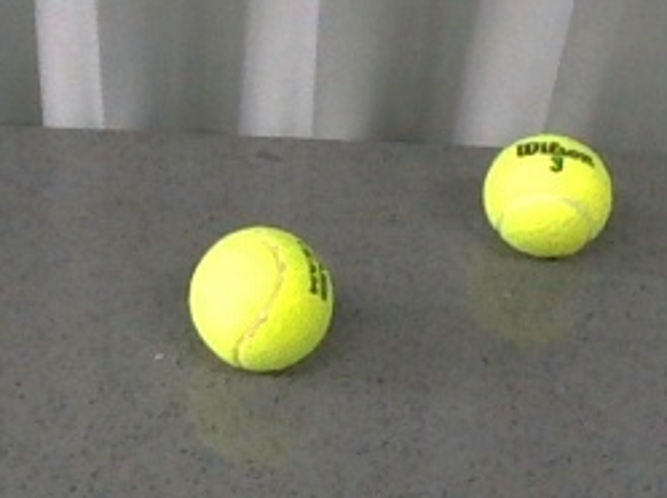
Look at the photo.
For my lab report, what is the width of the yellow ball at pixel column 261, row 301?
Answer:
~6.5cm.
